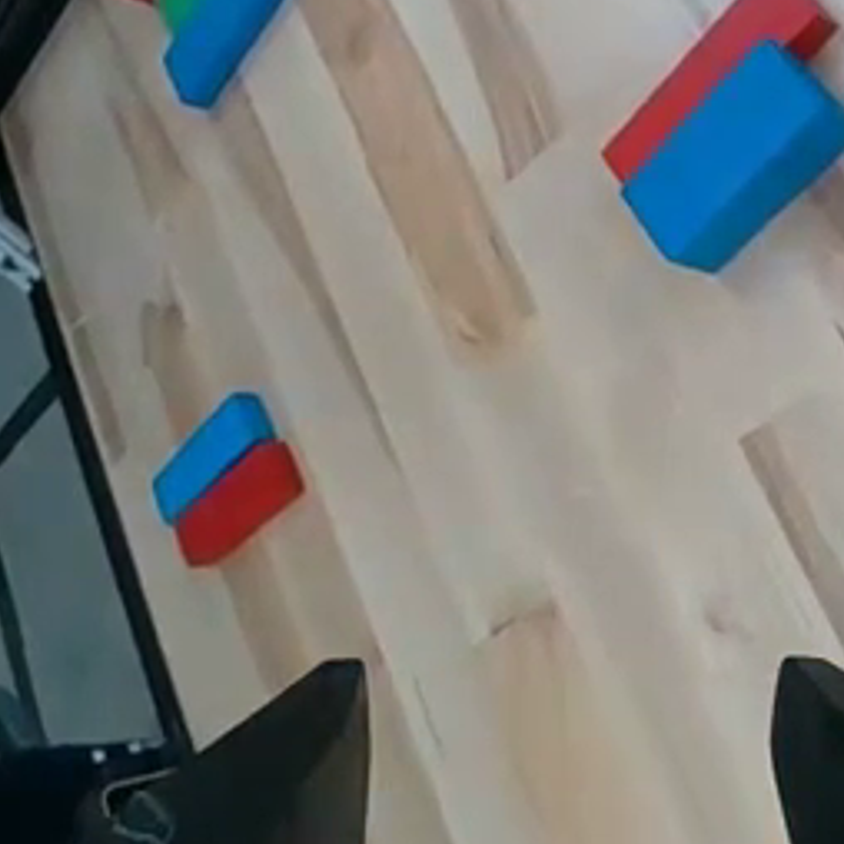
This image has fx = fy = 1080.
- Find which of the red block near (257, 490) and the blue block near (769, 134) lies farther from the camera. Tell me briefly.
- Probably the red block.
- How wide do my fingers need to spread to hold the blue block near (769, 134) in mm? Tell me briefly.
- About 38 millimeters, judging by the image.
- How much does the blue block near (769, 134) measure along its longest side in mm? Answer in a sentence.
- It's 60 millimeters long.
